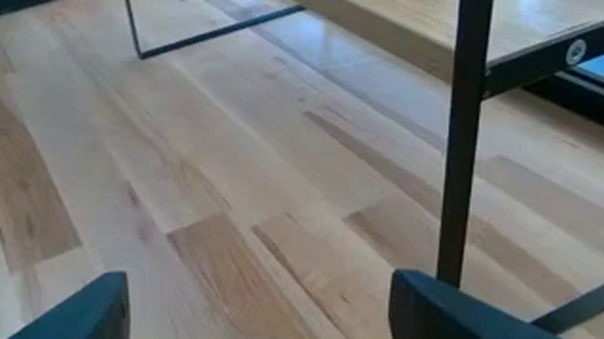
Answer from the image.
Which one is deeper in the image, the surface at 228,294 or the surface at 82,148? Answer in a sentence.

As for the surface at 82,148 and the surface at 228,294, the farther away is the surface at 82,148.

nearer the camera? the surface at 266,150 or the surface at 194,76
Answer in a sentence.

Comparing the surface at 266,150 and the surface at 194,76, the smaller distance from the camera belongs to the surface at 266,150.

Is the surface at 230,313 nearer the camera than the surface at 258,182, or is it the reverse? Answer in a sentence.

Between the surface at 230,313 and the surface at 258,182, the lens is nearest to the surface at 230,313.

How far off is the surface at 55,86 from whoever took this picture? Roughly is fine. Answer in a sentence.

Looking through the camera, the surface at 55,86 is about 0.50 metres away.

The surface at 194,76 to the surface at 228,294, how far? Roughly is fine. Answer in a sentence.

The straight-line distance between the surface at 194,76 and the surface at 228,294 is 0.25 metres.

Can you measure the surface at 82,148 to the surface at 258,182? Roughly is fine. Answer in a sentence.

The vector from the surface at 82,148 to the surface at 258,182 has a length of 0.14 metres.

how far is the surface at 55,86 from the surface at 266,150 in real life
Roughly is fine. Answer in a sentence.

A string stretched from the surface at 266,150 to the surface at 55,86 would measure 0.22 metres.

